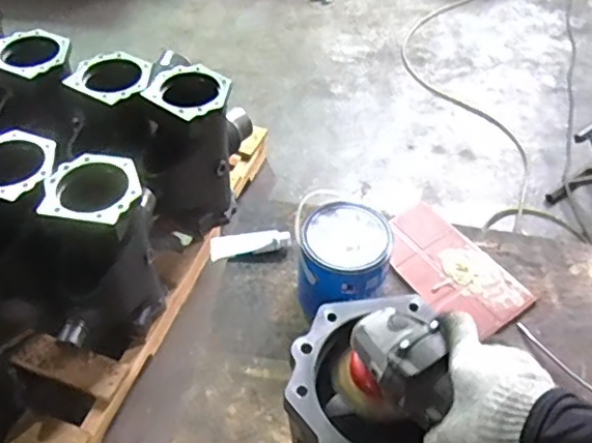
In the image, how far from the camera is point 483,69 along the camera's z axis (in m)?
2.553

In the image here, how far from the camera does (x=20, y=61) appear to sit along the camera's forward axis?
153.2cm

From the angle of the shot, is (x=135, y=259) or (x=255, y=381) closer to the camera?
(x=255, y=381)

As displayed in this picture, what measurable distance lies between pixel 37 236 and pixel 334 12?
1.996m

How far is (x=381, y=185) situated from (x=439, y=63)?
2.533 ft

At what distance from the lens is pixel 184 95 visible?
1488 millimetres

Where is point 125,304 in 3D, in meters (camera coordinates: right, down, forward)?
(-0.355, 0.174, 1.304)

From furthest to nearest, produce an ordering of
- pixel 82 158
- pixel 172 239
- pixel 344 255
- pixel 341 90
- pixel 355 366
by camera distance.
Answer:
pixel 341 90 → pixel 172 239 → pixel 82 158 → pixel 344 255 → pixel 355 366

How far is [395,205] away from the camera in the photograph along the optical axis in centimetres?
198.4

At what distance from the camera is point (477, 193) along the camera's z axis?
80.08 inches

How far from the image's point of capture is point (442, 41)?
2.644 meters

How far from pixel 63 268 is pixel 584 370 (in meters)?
0.981

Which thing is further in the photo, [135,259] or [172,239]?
[172,239]

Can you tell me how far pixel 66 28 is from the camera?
2.661m

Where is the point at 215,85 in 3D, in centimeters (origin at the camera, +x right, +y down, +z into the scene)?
(-19.4, -32.7, 149.7)

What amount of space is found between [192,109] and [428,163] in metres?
0.999

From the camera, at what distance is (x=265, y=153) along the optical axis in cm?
207.7

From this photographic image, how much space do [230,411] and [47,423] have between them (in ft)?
1.832

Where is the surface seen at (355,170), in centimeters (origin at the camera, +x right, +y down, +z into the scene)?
(19.8, -17.2, 209.7)

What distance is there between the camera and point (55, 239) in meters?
1.221

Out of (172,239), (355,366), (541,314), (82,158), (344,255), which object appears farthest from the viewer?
(172,239)

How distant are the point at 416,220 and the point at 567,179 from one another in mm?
1024

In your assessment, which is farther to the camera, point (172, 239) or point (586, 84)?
point (586, 84)
